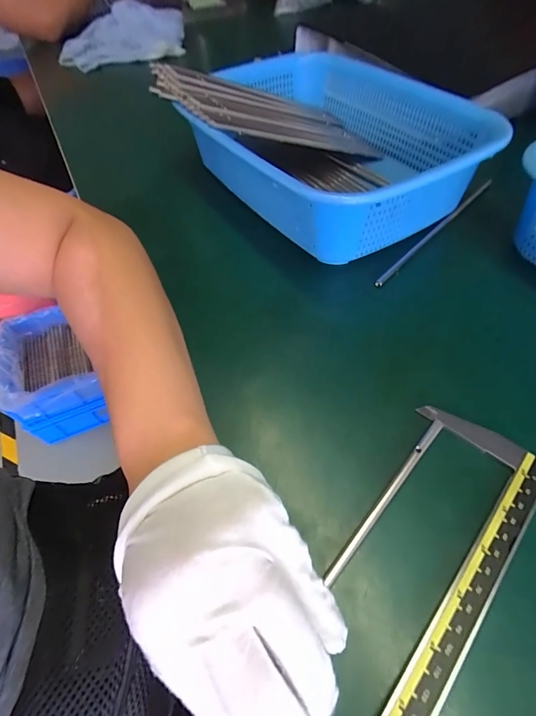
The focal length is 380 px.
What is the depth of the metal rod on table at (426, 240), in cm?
34.4
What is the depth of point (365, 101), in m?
0.31
